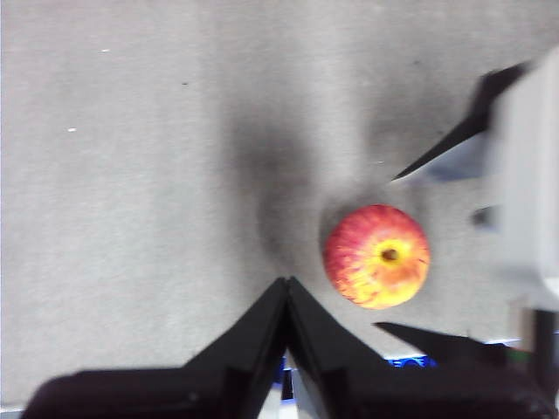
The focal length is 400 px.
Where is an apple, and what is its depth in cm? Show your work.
Pixel: (377, 257)
Endpoints: (341, 220), (414, 293)
Apparent size = √((414 - 341)² + (293 - 220)²) = 103 px
True size ≈ 7.6 cm
Distance = focal length × true size / apparent size = 400 × 7.6 / 103 = 29.5 cm
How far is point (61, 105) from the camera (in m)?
0.354
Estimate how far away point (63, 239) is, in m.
0.332
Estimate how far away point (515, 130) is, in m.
0.140
